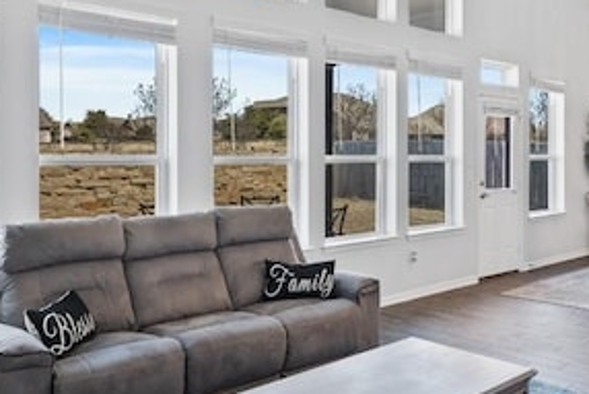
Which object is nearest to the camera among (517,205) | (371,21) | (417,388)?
(417,388)

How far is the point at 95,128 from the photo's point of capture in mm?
4604

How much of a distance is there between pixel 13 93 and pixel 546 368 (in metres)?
3.67

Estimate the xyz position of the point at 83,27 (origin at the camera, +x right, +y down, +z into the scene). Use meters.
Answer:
(-1.30, -1.07, 4.37)

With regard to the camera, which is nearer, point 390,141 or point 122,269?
point 122,269

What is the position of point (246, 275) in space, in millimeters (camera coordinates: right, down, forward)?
(-289, 491, 4420)

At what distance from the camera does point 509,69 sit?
7.38m

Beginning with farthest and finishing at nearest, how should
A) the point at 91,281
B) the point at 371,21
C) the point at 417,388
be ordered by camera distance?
1. the point at 371,21
2. the point at 91,281
3. the point at 417,388

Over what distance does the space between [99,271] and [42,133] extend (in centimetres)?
102

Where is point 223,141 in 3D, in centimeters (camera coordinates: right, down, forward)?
(-52, -43, 518)

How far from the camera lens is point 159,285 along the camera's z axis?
406 centimetres

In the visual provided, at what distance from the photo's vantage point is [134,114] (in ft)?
15.6

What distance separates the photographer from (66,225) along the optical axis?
154 inches

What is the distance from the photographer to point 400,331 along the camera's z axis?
5.16 metres

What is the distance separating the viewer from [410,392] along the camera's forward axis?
2612 millimetres

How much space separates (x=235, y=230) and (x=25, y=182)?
1274 mm

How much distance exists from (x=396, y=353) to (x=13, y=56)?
9.19 ft

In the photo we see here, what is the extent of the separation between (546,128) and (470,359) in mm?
5798

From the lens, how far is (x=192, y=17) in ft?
15.7

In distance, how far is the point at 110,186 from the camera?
4.70 metres

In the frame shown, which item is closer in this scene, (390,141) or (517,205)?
(390,141)

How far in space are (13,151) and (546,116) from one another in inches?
242

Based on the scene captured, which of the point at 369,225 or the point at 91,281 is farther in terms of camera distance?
the point at 369,225
